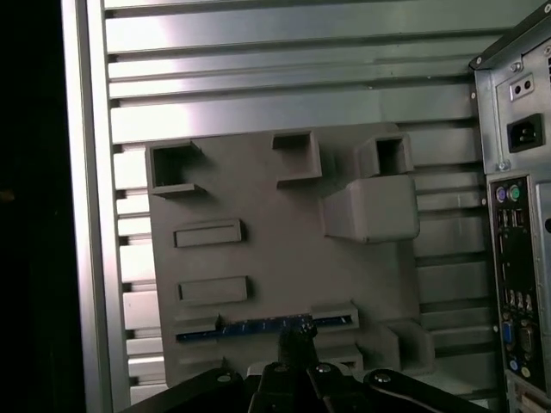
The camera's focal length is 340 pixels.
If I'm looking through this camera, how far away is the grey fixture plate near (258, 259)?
The distance between the lens and the grey fixture plate near (258, 259) is 284 millimetres.
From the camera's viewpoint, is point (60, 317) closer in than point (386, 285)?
nope
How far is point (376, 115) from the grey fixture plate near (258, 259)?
A straight line from point (376, 115) to the grey fixture plate near (258, 259) would be 161 millimetres long.
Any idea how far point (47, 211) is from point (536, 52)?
A straight line from point (47, 211) to point (536, 52) would be 1232 millimetres long.
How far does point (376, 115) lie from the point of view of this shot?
In this image, the depth of point (376, 115) is roughly 297 millimetres.
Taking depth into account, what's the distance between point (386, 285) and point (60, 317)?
The 3D distance between point (386, 285) and point (60, 317) comes to 1118 millimetres.
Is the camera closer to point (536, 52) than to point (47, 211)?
yep
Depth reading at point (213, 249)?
Point (213, 249) lies at roughly 283 millimetres from the camera.
